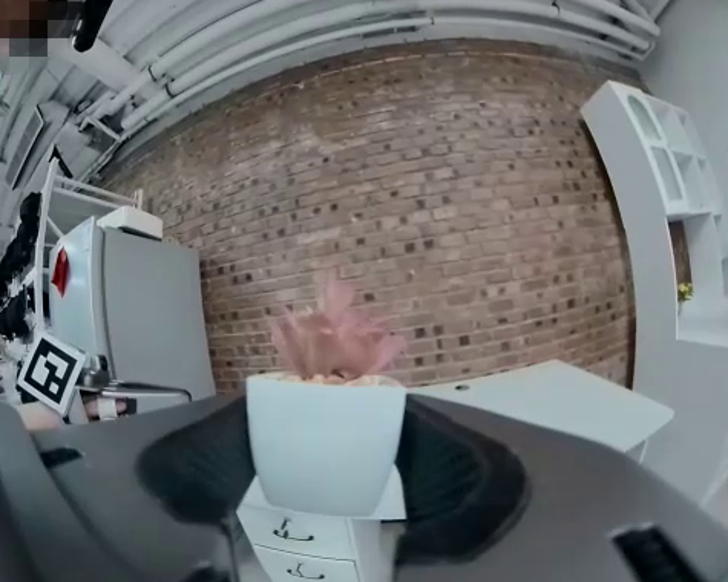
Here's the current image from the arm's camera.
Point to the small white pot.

x=327, y=444

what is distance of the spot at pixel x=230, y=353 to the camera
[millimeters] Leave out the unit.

1019

